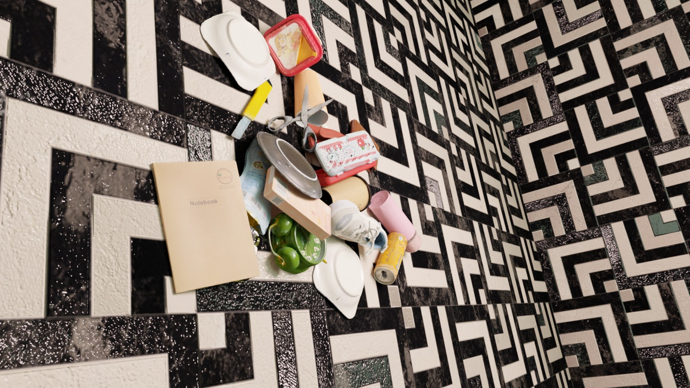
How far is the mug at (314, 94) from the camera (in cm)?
116.0
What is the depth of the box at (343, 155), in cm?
114.6
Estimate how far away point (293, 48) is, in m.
1.098
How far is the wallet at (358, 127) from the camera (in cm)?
136.2
